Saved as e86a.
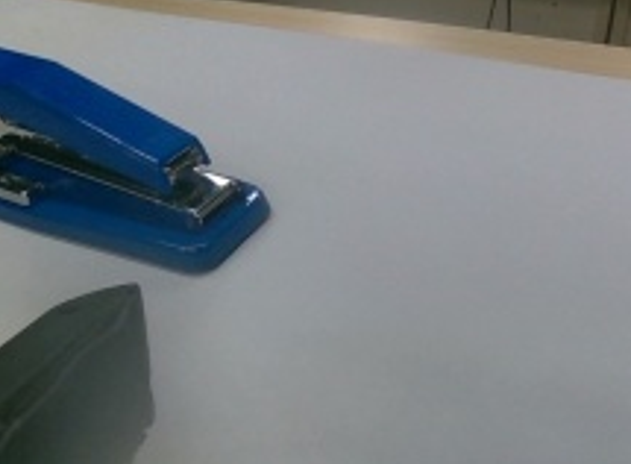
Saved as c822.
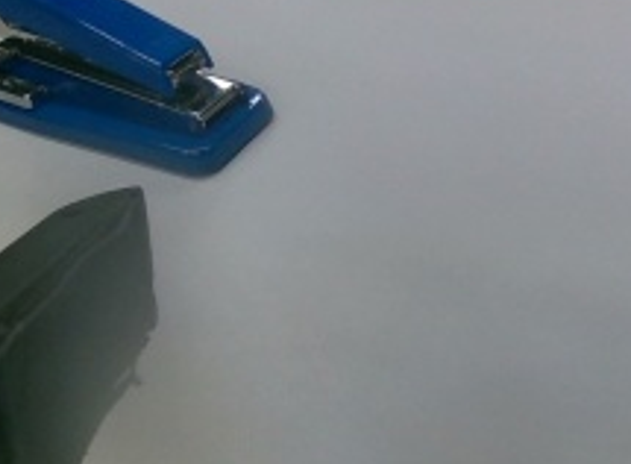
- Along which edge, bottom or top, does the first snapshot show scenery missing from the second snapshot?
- Top.
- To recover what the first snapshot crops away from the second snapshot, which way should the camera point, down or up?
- Down.
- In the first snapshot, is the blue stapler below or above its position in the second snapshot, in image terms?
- Below.
